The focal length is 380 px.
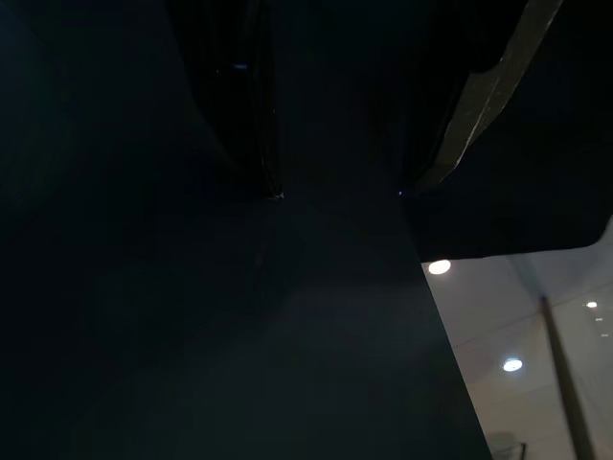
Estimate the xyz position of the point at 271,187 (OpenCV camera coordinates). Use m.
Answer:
(-0.010, -0.014, 0.106)

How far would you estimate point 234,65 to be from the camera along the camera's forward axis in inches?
2.73

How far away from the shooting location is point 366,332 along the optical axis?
10.0cm

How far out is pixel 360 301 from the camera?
102 mm

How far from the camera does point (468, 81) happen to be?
67 millimetres

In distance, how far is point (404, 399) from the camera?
0.313 feet

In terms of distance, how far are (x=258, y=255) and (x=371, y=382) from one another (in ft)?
0.146

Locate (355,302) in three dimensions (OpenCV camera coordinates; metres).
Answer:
(0.013, 0.017, 0.102)

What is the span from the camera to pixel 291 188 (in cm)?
10.7

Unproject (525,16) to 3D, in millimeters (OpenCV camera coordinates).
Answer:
(39, -39, 66)

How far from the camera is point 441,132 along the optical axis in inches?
3.10

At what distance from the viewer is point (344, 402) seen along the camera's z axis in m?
0.093

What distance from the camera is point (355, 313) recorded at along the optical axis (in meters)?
0.101
